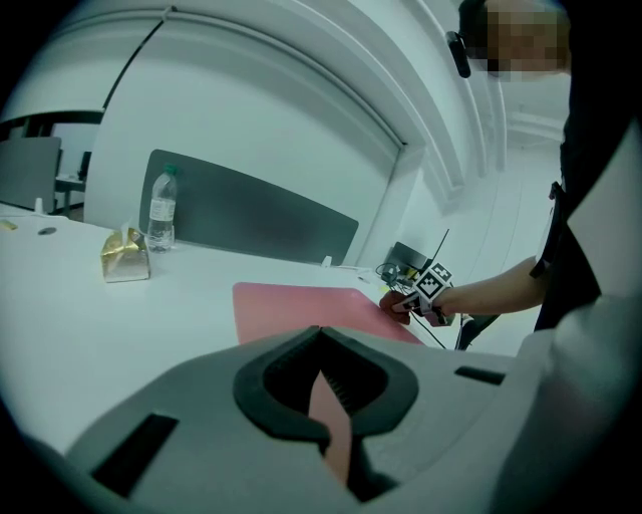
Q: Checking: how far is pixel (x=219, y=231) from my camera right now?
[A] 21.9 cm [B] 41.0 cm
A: B
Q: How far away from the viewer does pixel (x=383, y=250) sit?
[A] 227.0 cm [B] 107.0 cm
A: B
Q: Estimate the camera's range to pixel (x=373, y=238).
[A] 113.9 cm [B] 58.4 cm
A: A
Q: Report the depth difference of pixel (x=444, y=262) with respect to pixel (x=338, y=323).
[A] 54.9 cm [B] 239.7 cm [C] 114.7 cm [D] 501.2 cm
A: C
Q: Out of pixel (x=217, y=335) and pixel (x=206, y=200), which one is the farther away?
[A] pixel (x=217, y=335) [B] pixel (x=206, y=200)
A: B
